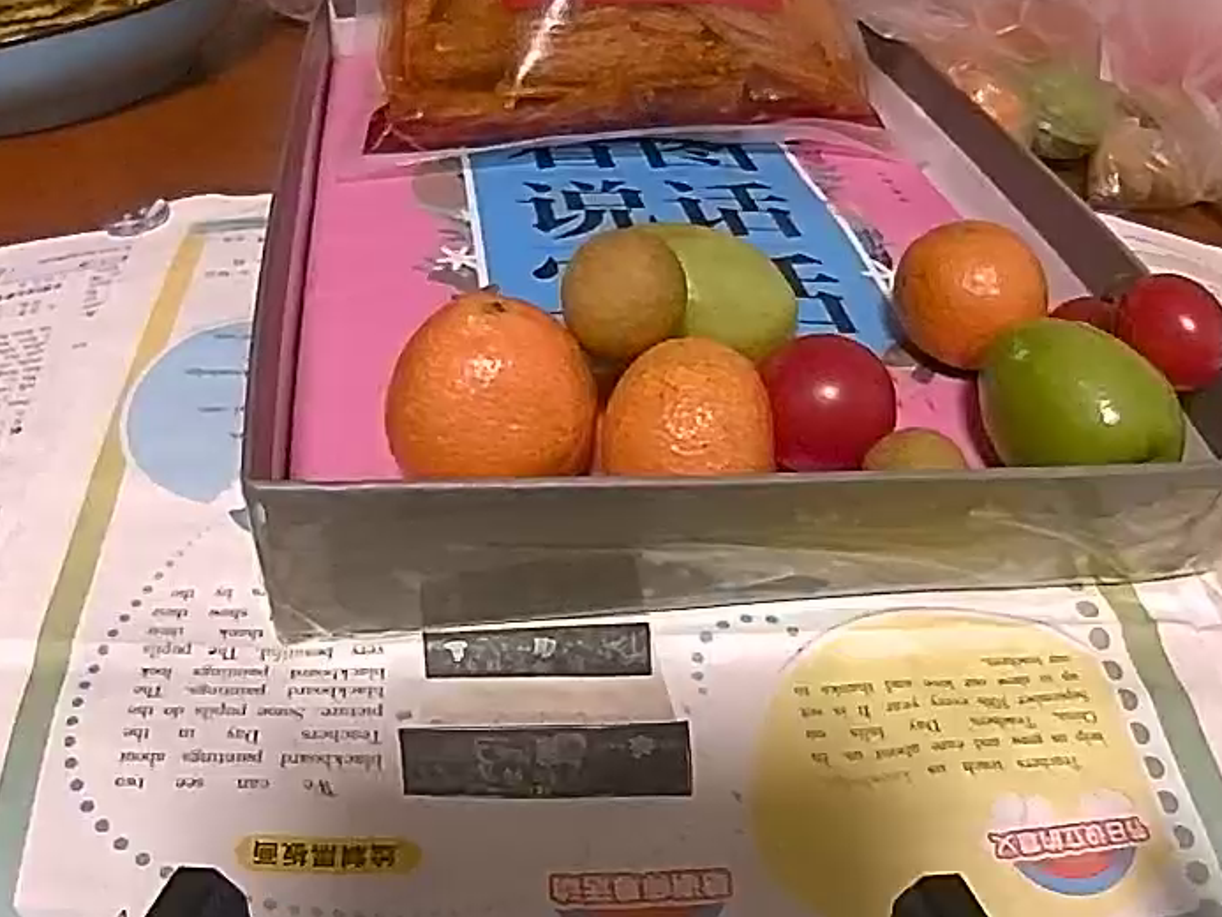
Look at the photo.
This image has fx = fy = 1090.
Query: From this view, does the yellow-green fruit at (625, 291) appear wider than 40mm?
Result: Nope
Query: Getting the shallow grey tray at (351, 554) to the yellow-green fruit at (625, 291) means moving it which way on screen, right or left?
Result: Right
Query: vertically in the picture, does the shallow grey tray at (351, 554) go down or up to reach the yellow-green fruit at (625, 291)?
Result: Up
